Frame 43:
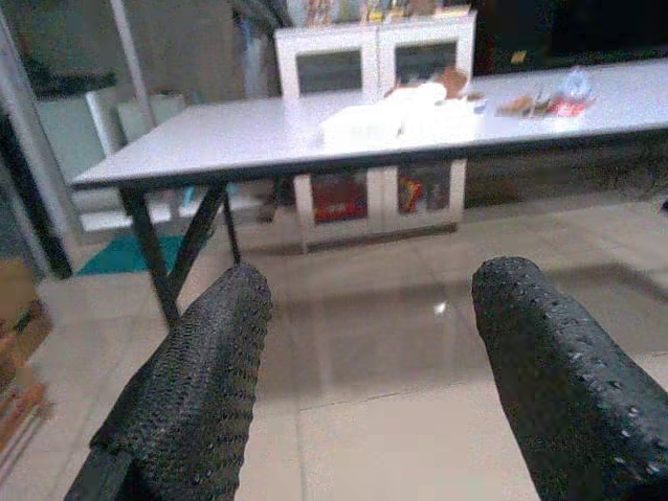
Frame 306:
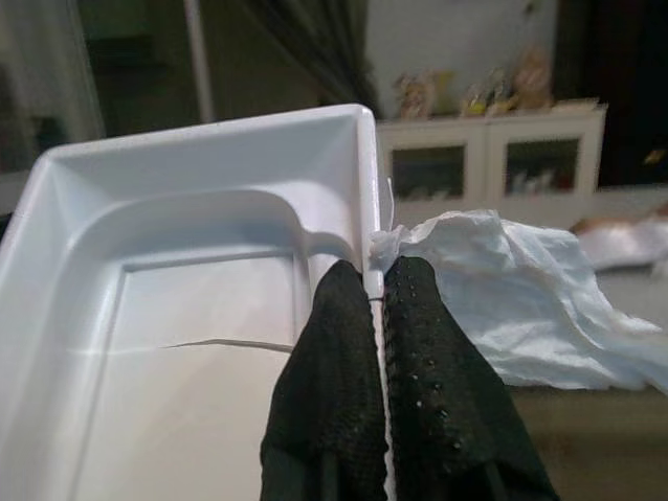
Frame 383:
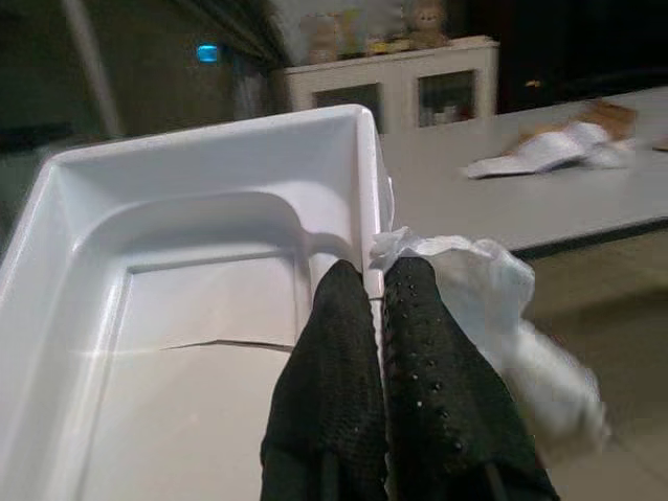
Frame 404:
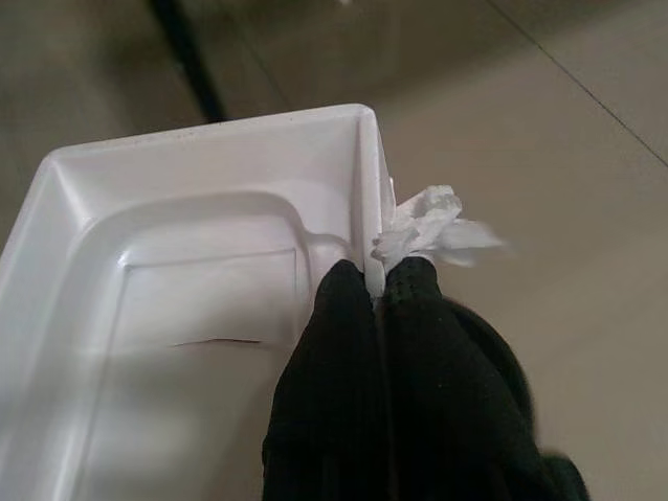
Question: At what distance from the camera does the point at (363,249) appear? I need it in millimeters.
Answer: About 95 millimeters

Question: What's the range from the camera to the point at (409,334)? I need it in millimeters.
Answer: About 68 millimeters

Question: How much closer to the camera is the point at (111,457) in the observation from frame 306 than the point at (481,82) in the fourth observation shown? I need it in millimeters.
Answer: 778 millimeters

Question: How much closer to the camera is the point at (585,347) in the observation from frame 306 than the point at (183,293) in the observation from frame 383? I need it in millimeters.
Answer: 26 millimeters

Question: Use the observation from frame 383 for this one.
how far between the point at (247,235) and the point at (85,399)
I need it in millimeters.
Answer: About 65 millimeters

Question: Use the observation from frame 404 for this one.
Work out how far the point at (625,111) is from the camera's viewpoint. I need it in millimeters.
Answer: About 846 millimeters

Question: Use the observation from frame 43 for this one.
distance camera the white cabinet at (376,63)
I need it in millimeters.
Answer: About 1492 millimeters

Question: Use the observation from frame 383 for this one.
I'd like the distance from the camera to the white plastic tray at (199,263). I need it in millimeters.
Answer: About 133 millimeters

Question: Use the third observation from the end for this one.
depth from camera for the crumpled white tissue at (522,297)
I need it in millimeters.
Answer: About 103 millimeters

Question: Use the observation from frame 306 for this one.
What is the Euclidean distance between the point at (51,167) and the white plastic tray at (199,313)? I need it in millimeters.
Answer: About 60 millimeters

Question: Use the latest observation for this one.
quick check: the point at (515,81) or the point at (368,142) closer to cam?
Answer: The point at (368,142)

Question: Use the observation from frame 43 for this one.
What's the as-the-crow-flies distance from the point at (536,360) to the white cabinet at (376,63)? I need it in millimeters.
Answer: About 1577 millimeters

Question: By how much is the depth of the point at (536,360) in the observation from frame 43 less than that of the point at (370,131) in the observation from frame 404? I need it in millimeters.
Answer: 43 millimeters

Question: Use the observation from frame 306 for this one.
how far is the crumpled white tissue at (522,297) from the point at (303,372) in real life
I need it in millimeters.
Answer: About 64 millimeters

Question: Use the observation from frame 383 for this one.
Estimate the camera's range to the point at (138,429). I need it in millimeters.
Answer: About 112 millimeters

